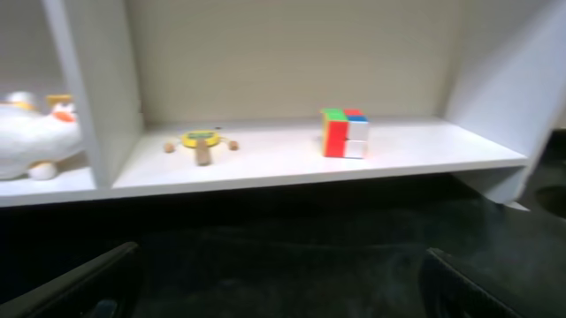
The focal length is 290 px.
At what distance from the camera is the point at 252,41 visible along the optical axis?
0.441m

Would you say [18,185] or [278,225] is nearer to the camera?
[18,185]

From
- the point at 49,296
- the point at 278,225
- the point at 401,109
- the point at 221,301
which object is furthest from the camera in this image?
the point at 401,109

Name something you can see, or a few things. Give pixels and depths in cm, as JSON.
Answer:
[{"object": "colour cube", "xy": [345, 132], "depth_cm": 35.8}, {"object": "small yellow wooden toy", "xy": [201, 143], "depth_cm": 37.0}]

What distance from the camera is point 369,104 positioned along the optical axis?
1.737 feet

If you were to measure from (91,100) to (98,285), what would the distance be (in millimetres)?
254

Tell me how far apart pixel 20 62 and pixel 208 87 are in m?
0.238

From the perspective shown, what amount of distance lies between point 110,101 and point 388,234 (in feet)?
1.214

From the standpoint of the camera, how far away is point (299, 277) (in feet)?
1.011

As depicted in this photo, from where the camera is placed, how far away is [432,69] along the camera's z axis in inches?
20.57

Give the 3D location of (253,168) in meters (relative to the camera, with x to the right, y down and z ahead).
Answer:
(-0.033, 0.008, 0.339)

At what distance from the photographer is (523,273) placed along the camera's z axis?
32.1 cm

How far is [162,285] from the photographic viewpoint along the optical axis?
0.293 m

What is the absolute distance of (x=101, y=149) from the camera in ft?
0.929

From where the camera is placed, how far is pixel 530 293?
0.970 feet

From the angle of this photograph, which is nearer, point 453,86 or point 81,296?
point 81,296

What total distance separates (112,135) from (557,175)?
29.39 inches

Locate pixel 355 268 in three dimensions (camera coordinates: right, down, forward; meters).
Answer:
(0.082, 0.119, 0.323)
